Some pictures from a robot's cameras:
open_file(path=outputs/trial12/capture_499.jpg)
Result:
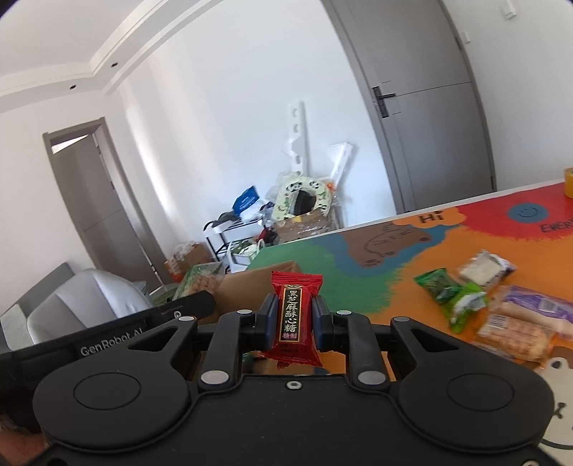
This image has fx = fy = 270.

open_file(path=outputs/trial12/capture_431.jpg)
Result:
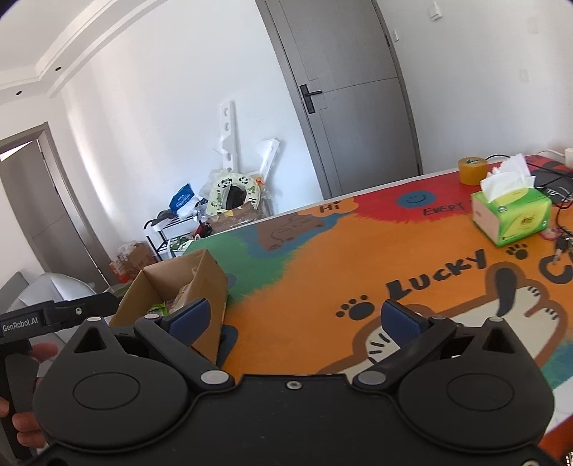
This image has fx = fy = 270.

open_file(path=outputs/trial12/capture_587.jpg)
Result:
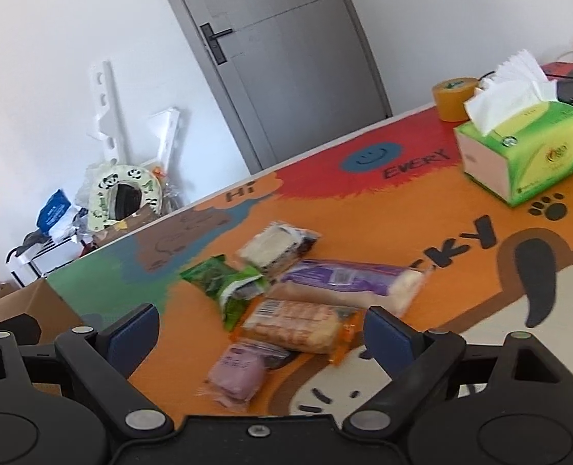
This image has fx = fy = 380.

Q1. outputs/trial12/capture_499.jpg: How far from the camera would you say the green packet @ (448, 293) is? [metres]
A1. It's about 0.28 m away.

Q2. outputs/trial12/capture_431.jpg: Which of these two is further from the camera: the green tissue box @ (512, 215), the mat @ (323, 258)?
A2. The mat is farther.

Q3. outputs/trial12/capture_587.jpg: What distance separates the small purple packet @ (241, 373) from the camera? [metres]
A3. It's roughly 0.25 m from the lens.

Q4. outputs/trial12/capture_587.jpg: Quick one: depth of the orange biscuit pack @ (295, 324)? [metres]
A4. 0.28 m.

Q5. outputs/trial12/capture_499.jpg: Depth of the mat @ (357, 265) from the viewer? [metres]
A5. Its depth is about 0.46 m.

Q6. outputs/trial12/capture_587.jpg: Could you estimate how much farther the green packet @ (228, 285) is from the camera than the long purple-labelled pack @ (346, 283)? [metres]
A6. That's about 0.06 m.

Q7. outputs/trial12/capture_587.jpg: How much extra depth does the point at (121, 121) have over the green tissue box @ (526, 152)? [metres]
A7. It's 1.52 m farther away.

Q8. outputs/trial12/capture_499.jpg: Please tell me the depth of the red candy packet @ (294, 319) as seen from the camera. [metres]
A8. Depth: 0.12 m.

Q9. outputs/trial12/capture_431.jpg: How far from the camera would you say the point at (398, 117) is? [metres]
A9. Looks like 1.78 m.

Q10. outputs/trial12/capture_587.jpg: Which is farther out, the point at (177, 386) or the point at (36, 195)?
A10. The point at (36, 195) is further.

